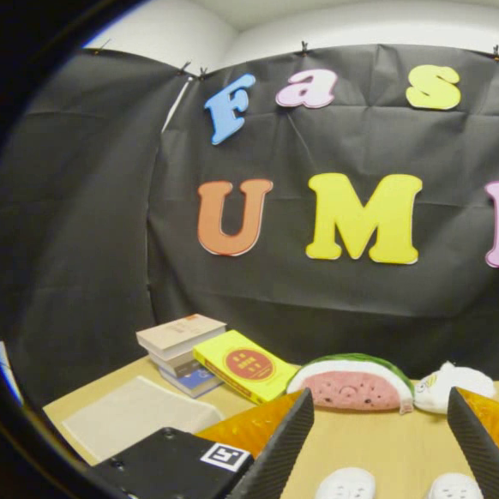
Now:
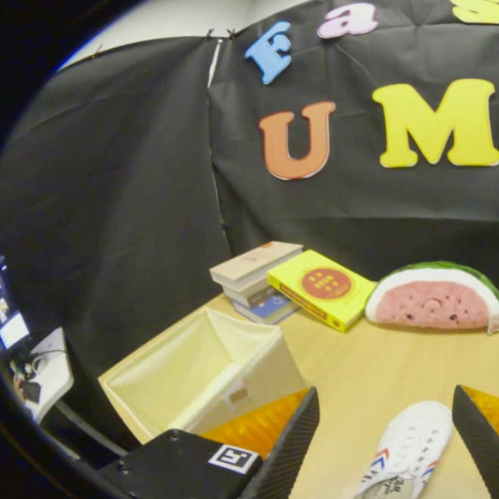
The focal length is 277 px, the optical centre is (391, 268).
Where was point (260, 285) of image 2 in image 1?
[185, 358]
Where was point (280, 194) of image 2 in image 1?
[208, 267]
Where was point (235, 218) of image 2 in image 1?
[161, 281]
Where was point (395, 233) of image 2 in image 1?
[312, 320]
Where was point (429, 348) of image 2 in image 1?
[346, 430]
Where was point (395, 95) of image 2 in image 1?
[330, 184]
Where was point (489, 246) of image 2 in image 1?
[401, 338]
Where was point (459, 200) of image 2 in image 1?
[374, 293]
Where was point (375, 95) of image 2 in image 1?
[311, 182]
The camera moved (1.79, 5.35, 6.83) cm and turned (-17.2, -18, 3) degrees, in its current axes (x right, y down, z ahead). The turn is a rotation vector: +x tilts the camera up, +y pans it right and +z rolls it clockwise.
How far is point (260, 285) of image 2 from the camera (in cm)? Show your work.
Match in image 1: (185, 358)
Lens distortion: too large to triangulate
Depth ~ 68.0 cm
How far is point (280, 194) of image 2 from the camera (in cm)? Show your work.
Match in image 1: (208, 267)
Lens distortion: too large to triangulate
Depth ~ 95.1 cm
